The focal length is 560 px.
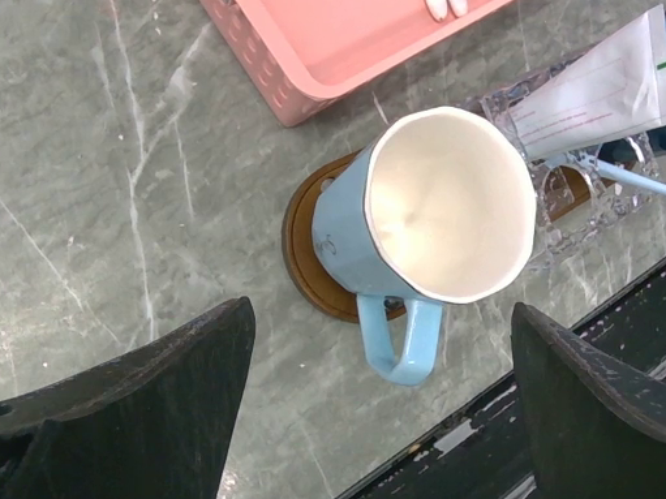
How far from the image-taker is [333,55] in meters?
0.37

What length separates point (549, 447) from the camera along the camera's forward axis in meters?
0.11

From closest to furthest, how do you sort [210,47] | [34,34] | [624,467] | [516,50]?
[624,467], [34,34], [210,47], [516,50]

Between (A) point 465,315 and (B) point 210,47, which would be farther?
(A) point 465,315

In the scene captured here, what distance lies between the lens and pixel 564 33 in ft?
1.44

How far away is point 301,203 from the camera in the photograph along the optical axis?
332mm

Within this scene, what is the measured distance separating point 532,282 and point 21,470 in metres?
0.39

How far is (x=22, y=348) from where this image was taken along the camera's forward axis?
0.30 meters

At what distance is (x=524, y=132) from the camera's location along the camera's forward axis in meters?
0.28

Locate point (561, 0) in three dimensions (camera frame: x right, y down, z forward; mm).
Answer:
(188, -206, 442)

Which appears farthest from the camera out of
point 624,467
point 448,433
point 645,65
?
point 448,433

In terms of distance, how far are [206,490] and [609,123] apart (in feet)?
0.70

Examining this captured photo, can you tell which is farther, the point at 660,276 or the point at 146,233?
the point at 660,276

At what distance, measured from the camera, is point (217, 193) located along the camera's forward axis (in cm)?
34.0

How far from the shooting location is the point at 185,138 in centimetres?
33.7

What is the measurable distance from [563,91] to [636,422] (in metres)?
0.22

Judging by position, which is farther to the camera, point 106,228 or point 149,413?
point 106,228

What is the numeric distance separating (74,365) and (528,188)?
0.24 meters

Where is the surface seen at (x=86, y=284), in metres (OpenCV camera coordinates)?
(-0.128, 0.019, 0.314)

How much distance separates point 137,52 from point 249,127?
0.07m

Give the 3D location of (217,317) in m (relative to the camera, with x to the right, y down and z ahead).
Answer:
(-0.025, 0.015, 0.130)

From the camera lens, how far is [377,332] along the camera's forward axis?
263 millimetres

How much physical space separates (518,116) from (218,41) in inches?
7.34
